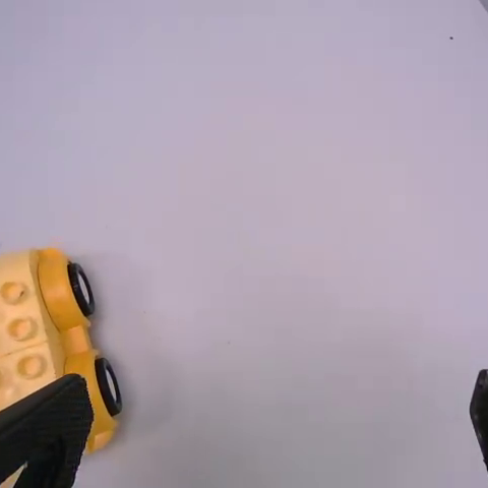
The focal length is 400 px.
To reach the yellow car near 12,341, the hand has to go left.
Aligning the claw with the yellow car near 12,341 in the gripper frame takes 10.6 cm left and 2.9 cm down.
